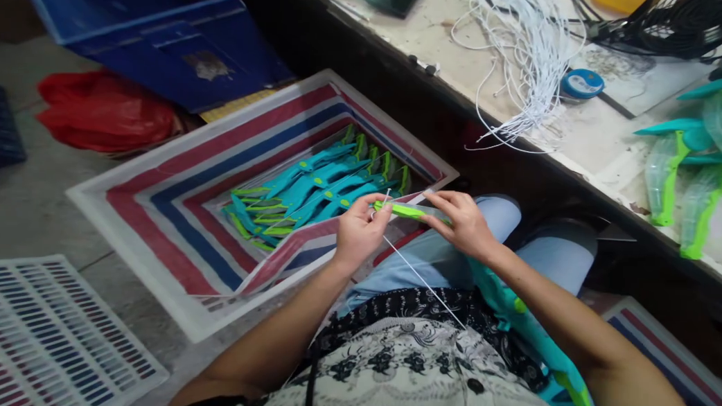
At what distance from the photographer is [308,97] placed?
76.6 cm

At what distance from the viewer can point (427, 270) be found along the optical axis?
37.7 centimetres

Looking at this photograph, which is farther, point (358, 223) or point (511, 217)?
point (511, 217)

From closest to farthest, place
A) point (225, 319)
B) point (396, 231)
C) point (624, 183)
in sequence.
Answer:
point (624, 183) → point (225, 319) → point (396, 231)

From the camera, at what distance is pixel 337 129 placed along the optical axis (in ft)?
3.204

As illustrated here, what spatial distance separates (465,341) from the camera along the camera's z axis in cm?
24.6

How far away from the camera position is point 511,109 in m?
0.295

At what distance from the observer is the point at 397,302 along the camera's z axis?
36.2 centimetres

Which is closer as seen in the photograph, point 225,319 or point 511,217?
point 511,217

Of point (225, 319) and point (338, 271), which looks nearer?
point (338, 271)

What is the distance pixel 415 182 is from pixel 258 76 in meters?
0.726

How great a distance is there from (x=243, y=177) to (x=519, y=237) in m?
1.063

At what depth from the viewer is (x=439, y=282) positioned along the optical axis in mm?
375

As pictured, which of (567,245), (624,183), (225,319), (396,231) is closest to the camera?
(624,183)

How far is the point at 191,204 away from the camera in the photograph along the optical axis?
41.64 inches

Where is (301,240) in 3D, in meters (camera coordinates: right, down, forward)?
(-0.181, 0.159, 0.797)

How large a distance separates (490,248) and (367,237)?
0.527ft

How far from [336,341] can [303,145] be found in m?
0.905

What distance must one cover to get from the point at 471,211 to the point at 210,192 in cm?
106.1

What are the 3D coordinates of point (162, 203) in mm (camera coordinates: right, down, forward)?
(-652, -5, 962)

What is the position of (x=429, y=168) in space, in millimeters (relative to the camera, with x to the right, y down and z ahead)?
(211, -142, 648)

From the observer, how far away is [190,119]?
927 mm

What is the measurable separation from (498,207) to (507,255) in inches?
6.91
